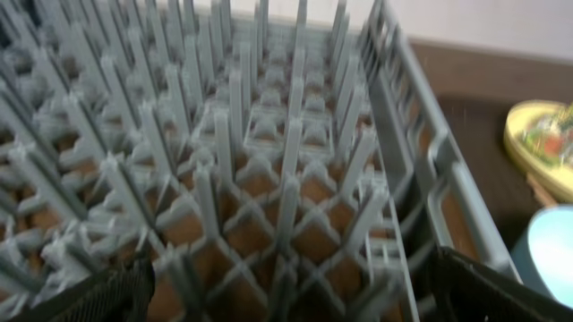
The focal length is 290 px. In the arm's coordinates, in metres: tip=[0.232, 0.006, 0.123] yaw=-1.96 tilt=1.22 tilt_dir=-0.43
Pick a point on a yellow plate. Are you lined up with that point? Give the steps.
Yellow plate: at (553, 177)
Spot straight below the gripper: below the picture
Gap right in the picture: about 0.302 m
Gap up in the picture: about 0.163 m
Picture right, in the arm's axes = (cos(yaw), sin(yaw)) = (cos(-1.96), sin(-1.96)) = (-0.379, -0.925)
Picture up, in the arm's axes = (-sin(yaw), cos(yaw)) = (0.925, -0.379)
Move = gap right * picture right + gap up * picture up = 0.302 * (-0.379, -0.925) + 0.163 * (0.925, -0.379) = (0.036, -0.341) m
Goal = tip + move = (0.232, 0.006) + (0.036, -0.341) = (0.268, -0.335) m
Length of the move = sqrt(0.036^2 + (-0.341)^2) = 0.343 m
Lined up (within 0.02 m)? 0.343 >= 0.02, so no
